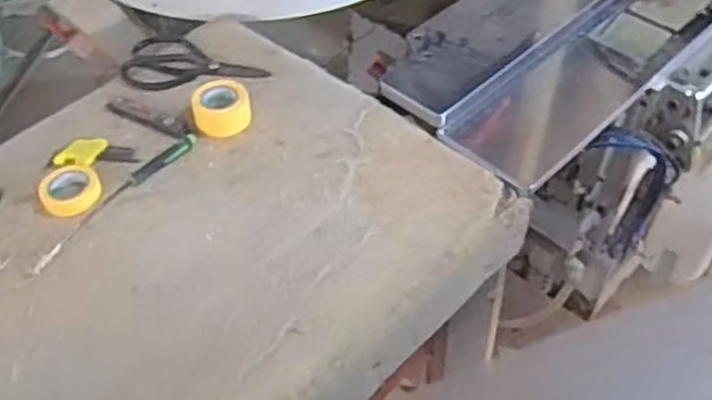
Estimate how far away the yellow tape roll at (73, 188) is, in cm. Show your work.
Edges: (36, 191), (103, 191)
Real size ≈ 7.3 cm
Size in pixels = 103 − 36 = 67 px
Focal length ≈ 770 px
Distance from the camera = focal length × real size ÷ size in pixels = 770 × 7.3 ÷ 67 = 83.9 cm
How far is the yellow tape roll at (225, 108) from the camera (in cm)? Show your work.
Edges: (190, 108), (252, 108)
Real size ≈ 7.3 cm
Size in pixels = 252 − 190 = 62 px
Distance from the camera = focal length × real size ÷ size in pixels = 770 × 7.3 ÷ 62 = 90.7 cm
